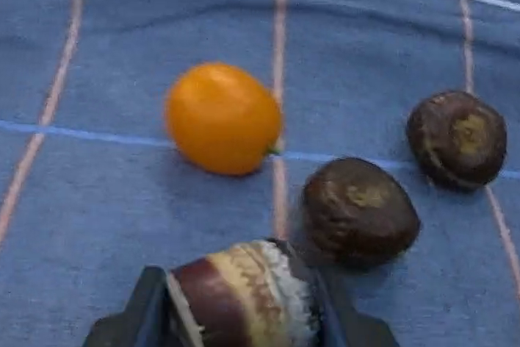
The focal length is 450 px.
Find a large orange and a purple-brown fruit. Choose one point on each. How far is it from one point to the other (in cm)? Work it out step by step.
Large orange: pixel (225, 120), depth: about 14.1 cm
Purple-brown fruit: pixel (457, 140), depth: about 15.4 cm
Gap in the image plane: about 8.6 cm
Depth gap = 15.4 - 14.1 = 1.3 cm
Distance = sqrt(gap in the image plane^2 + depth gap^2) = sqrt(8.6^2 + 1.3^2) = 8.7 cm
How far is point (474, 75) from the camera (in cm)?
18.8
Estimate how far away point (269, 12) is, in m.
0.185
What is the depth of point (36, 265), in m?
0.124
